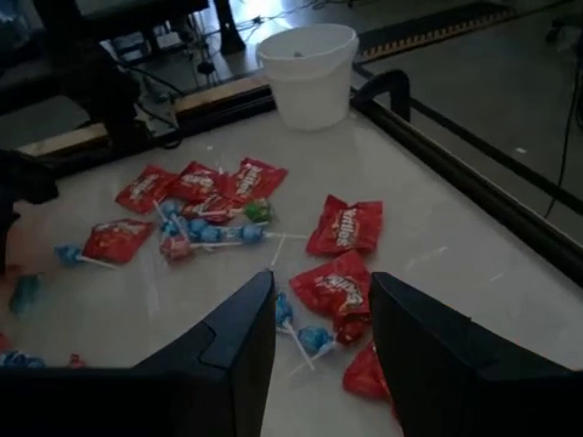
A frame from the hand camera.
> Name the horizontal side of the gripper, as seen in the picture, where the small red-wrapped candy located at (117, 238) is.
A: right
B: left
B
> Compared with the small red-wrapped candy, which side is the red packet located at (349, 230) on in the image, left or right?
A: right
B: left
A
